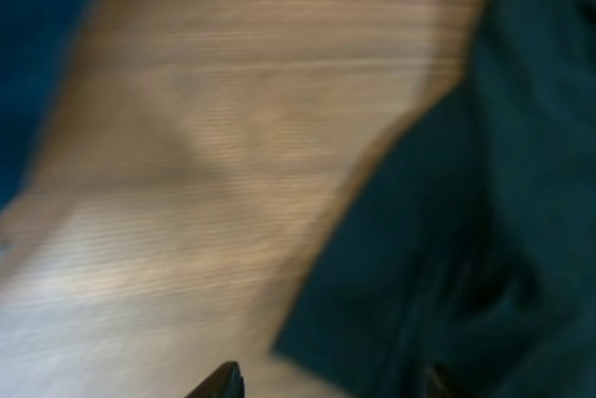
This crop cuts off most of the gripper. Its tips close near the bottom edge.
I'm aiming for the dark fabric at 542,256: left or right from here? right
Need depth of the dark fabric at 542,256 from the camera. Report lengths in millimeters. 273
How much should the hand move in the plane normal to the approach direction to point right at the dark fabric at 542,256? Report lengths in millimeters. 130 right and 63 down
